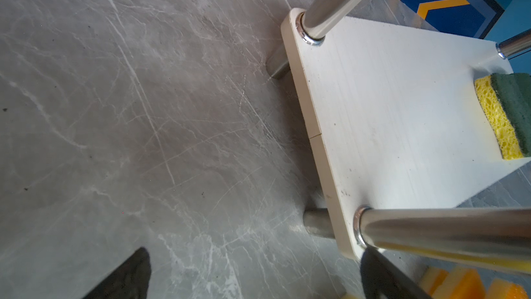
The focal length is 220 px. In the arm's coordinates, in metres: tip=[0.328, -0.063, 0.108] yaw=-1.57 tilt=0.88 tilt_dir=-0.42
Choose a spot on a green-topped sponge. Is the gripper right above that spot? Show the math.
Green-topped sponge: pixel (512, 105)
Going straight down, the gripper lands at: (206, 239)
Error right in the image ≈ 0.381 m
Error up in the image ≈ 0.146 m
Image right, in the arm's axes = (cos(yaw), sin(yaw)) = (cos(-1.57), sin(-1.57)) = (0.001, -1.000)
Image up, in the arm's axes = (-sin(yaw), cos(yaw)) = (1.000, 0.001)
Move = error right · image right + error up · image up = 0.381 · (0.001, -1.000) + 0.146 · (1.000, 0.001) = (0.146, -0.381) m
New position = tip + move = (0.328, -0.063) + (0.146, -0.381) = (0.474, -0.444) m
Distance to move = √(0.146² + (-0.381)²) = 0.408 m
Lined up (within 0.02 m)? 0.408 ≥ 0.02, so no
